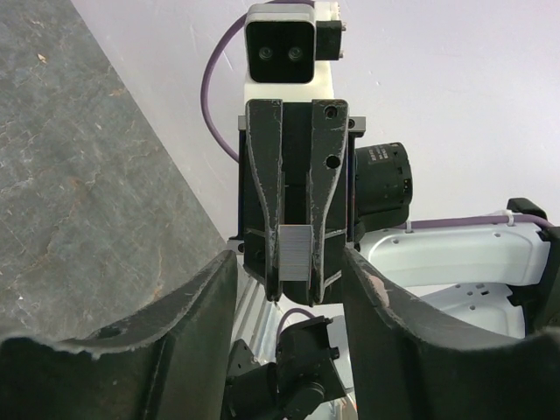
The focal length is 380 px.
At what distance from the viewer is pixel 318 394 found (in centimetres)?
38.2

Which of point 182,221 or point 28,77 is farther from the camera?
point 182,221

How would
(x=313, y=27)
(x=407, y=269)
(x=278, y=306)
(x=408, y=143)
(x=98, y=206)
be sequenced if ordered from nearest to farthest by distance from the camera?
(x=313, y=27)
(x=407, y=269)
(x=98, y=206)
(x=408, y=143)
(x=278, y=306)

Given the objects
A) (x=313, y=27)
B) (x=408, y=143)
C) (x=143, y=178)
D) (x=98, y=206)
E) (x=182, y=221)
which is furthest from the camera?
(x=408, y=143)

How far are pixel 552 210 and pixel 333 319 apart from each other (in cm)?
50.0

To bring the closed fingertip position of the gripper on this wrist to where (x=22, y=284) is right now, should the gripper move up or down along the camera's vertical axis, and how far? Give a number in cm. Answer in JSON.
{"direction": "down", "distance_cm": 3.9}

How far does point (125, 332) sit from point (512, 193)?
73.9 cm

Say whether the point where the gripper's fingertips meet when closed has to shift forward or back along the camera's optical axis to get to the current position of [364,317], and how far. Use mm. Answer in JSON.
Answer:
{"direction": "back", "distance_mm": 50}

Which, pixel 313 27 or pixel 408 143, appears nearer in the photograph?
pixel 313 27

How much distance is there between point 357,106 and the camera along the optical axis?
0.64m

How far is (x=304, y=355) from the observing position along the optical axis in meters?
0.40

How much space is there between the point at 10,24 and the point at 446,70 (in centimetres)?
60.4

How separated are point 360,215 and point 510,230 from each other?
141mm

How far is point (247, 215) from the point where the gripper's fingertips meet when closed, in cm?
8.4

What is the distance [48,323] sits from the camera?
0.30 metres

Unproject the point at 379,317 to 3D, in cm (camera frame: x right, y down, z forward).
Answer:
(2.2, 2.4, 8.3)

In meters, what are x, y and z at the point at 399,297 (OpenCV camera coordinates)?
(0.030, 0.022, 0.093)

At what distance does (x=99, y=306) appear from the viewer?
0.35 meters

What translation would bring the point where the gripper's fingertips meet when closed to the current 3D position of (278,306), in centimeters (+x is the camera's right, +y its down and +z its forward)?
(-0.6, 17.7, 61.8)

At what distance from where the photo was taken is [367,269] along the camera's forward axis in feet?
0.38

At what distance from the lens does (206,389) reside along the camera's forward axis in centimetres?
9.4

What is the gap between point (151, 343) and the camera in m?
0.06

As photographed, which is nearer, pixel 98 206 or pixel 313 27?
pixel 313 27

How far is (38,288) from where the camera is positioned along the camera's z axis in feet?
1.01

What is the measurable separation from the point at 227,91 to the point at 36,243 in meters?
0.42

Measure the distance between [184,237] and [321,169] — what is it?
1.314ft

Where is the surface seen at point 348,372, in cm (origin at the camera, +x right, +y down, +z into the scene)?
(7.2, 17.0, 39.2)
